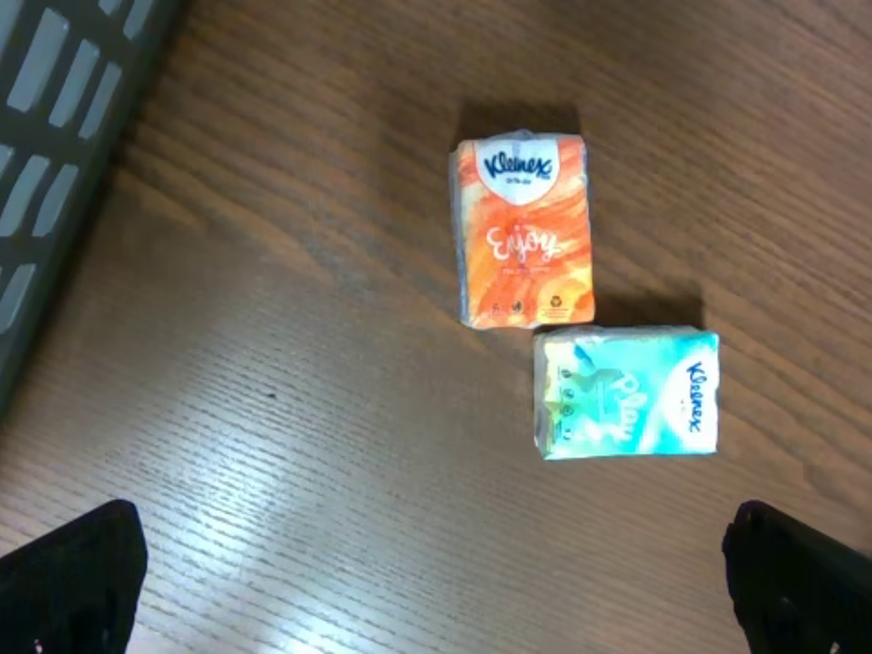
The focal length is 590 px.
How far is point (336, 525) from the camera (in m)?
0.266
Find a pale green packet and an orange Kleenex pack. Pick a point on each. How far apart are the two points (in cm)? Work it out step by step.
Pale green packet: pixel (625, 380), depth ≈ 23.7 cm
Orange Kleenex pack: pixel (520, 171), depth ≈ 22.9 cm
Gap in the image plane ≈ 9.3 cm
Depth gap = 23.7 - 22.9 = 0.8 cm
Total distance = √(gap in the image plane² + depth gap²) = √(9.3² + 0.8²) = 9.3 cm
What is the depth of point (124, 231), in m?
0.246
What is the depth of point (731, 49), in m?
0.260
